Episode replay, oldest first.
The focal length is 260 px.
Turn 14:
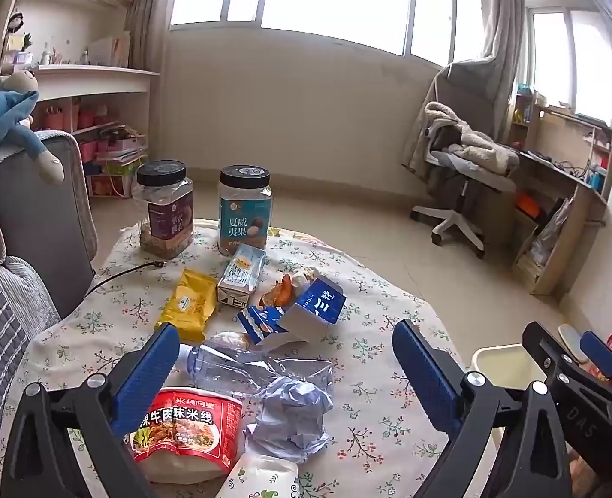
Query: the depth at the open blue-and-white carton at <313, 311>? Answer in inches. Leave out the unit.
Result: 12.4
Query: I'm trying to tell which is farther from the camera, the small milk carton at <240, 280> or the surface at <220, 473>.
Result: small milk carton at <240, 280>
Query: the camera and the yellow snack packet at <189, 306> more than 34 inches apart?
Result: no
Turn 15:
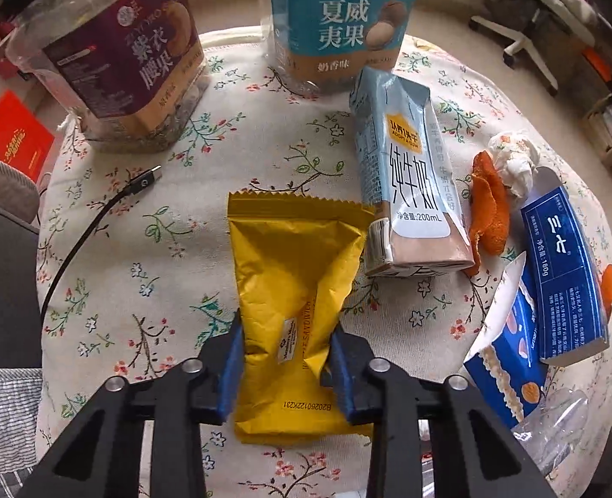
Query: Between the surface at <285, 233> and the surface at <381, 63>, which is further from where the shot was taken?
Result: surface at <381, 63>
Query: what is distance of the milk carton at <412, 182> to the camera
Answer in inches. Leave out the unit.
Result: 4.6
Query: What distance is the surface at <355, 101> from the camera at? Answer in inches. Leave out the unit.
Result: 5.5
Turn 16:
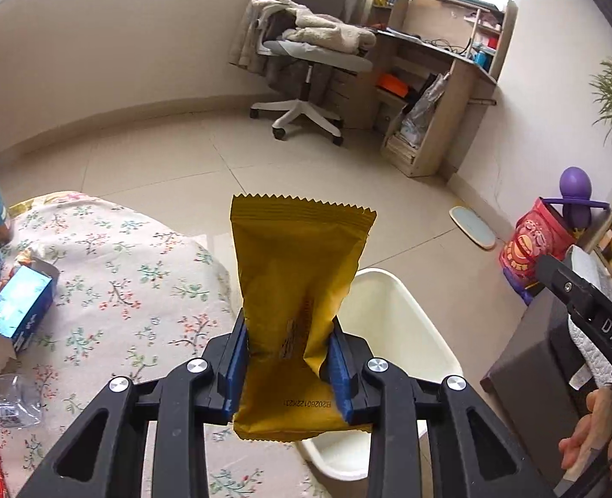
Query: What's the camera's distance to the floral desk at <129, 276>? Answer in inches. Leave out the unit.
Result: 10.5
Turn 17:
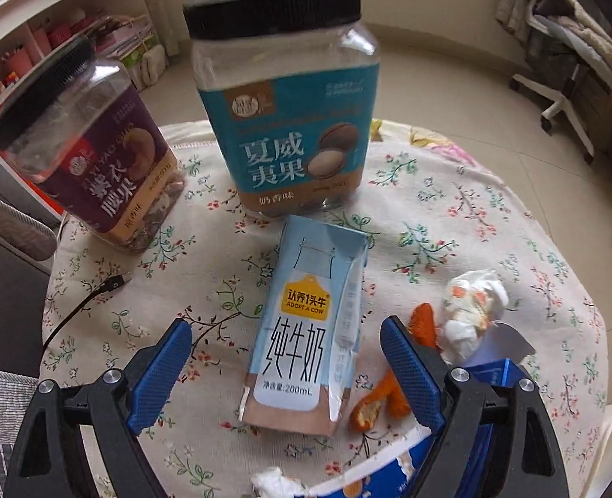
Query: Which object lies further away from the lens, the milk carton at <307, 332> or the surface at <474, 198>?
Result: surface at <474, 198>
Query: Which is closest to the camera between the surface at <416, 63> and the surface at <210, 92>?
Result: surface at <210, 92>
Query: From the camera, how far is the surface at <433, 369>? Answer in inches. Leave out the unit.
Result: 2.9
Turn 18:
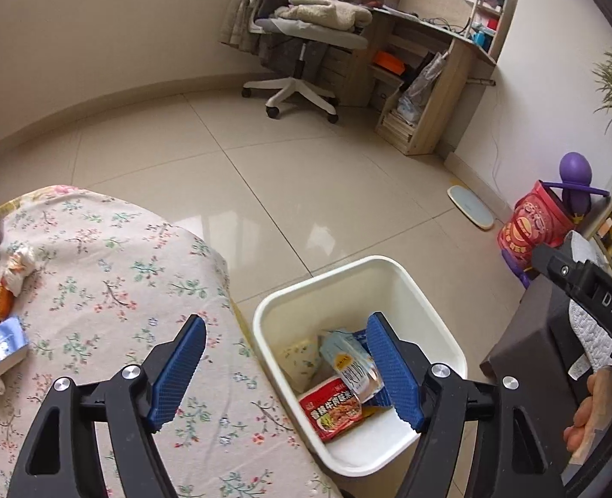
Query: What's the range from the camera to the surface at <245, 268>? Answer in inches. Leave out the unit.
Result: 24.2
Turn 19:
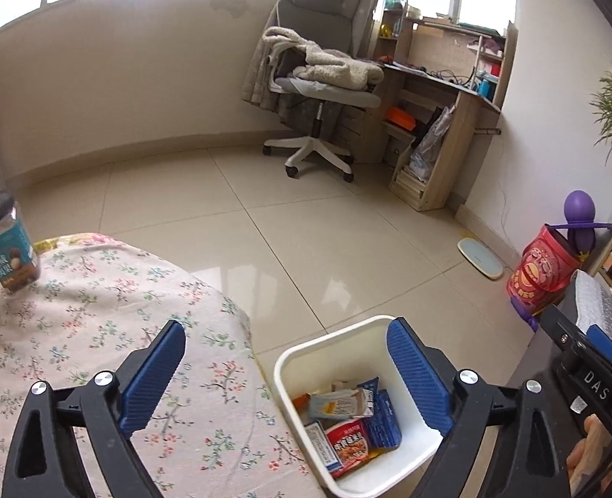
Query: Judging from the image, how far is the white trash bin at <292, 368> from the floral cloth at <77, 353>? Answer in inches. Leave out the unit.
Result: 11.9
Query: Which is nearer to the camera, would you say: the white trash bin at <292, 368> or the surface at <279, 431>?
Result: surface at <279, 431>
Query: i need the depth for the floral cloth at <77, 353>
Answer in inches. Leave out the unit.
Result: 9.1
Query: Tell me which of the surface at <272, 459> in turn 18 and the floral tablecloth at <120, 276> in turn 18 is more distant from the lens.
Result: floral tablecloth at <120, 276> in turn 18
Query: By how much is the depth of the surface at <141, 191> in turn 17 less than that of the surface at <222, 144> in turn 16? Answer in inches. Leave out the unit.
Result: 36.4
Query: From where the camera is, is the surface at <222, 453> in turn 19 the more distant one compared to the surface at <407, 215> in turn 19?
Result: no
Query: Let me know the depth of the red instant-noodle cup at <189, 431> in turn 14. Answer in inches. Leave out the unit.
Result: 6.6
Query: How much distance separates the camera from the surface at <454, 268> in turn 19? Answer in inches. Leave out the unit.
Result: 39.3
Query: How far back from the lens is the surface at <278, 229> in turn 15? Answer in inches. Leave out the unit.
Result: 3.9
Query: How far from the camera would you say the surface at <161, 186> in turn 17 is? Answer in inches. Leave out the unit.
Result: 7.4
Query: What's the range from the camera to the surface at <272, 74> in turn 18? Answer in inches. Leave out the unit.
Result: 57.1
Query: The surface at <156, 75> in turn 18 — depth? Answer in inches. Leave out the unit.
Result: 41.5
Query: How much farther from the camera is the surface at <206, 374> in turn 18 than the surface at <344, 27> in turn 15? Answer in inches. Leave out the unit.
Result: 3.7
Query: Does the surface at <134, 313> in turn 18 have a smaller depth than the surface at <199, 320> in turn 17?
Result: no
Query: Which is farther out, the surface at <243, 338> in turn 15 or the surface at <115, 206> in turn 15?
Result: surface at <115, 206> in turn 15
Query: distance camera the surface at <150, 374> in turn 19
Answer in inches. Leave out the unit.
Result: 2.9
